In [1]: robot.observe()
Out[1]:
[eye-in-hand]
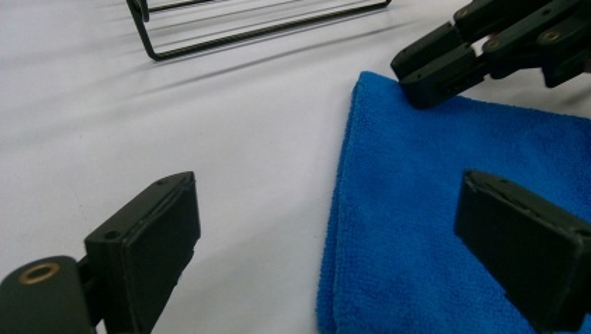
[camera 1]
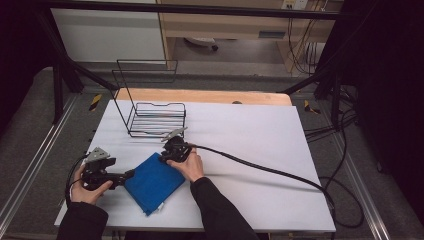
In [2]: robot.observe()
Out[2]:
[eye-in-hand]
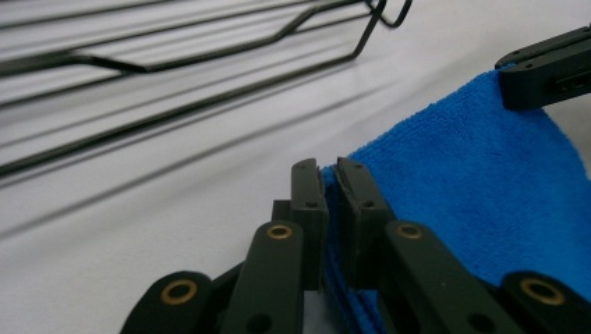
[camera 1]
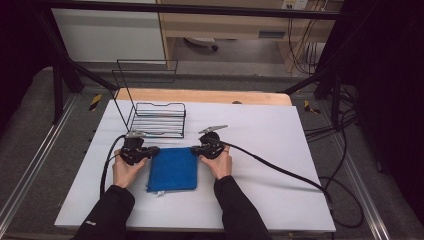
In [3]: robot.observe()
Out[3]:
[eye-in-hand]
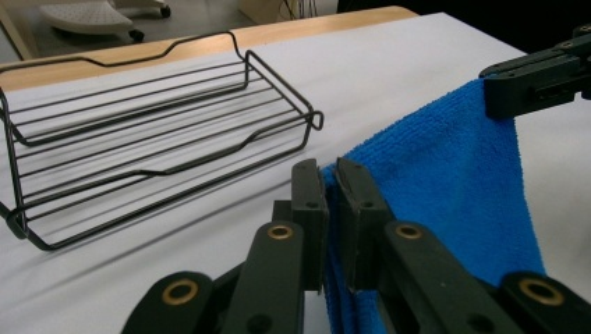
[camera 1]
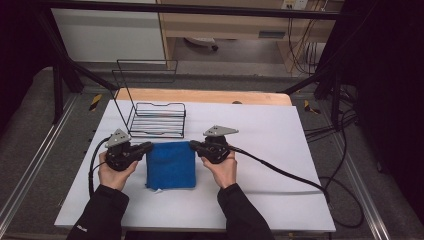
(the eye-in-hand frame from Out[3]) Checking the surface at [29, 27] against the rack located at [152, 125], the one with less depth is the rack located at [152, 125].
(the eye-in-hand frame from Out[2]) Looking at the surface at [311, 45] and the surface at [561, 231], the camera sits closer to the surface at [561, 231].
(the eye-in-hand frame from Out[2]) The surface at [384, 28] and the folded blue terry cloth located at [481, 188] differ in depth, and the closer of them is the folded blue terry cloth located at [481, 188].
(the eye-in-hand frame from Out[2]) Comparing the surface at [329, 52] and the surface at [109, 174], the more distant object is the surface at [329, 52].
